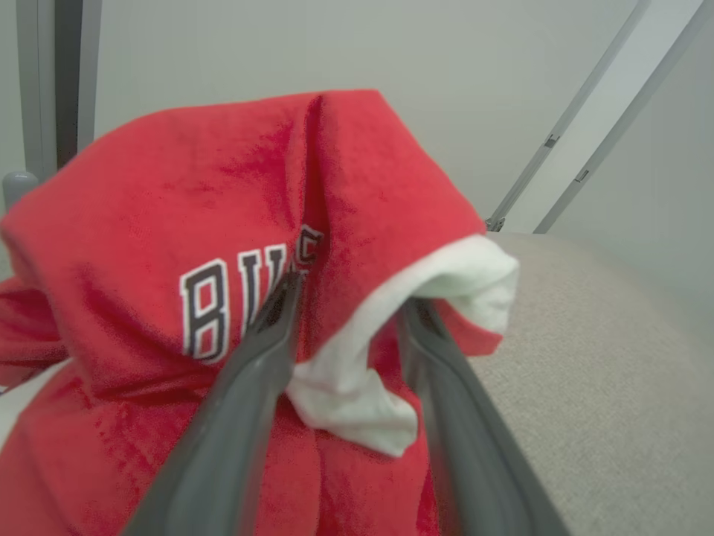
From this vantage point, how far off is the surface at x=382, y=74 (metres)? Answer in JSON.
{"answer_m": 0.616}

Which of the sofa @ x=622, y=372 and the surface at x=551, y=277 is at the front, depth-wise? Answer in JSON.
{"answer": "sofa @ x=622, y=372"}

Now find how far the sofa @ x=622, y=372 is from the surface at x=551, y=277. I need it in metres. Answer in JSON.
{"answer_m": 0.150}

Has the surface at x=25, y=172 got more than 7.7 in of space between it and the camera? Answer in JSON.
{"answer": true}

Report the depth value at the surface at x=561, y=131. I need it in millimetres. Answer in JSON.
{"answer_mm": 979}

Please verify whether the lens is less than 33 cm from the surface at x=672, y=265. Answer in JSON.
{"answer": false}

